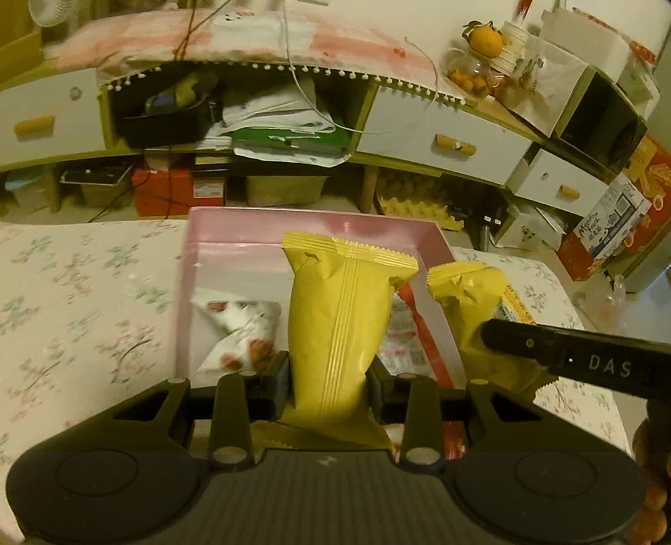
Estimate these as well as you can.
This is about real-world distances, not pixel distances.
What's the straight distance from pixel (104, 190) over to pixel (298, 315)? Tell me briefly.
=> 29.5 in
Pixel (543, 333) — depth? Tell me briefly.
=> Looks like 5.4 in.
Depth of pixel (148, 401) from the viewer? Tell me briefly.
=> Roughly 2.9 in.
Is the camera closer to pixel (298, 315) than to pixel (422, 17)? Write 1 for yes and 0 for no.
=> 1
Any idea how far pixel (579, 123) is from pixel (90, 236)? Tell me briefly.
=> approx 40.5 in
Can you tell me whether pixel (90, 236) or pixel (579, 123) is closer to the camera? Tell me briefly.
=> Pixel (90, 236) is nearer.
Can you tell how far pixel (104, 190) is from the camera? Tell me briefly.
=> Roughly 24.4 in.
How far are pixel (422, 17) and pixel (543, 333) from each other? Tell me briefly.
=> The distance is about 35.7 in.
